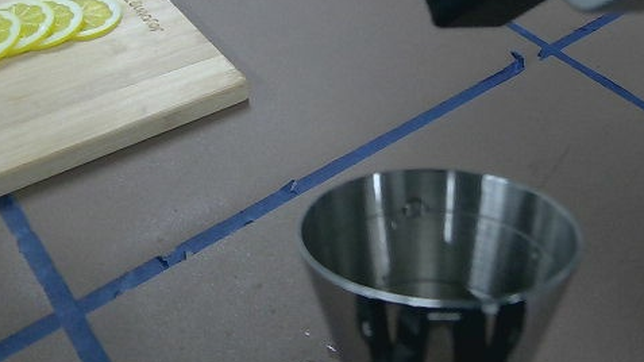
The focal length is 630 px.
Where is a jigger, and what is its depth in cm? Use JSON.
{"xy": [443, 268], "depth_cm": 12.0}
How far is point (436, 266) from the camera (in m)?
0.120
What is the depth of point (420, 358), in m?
0.094
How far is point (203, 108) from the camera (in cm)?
41.4
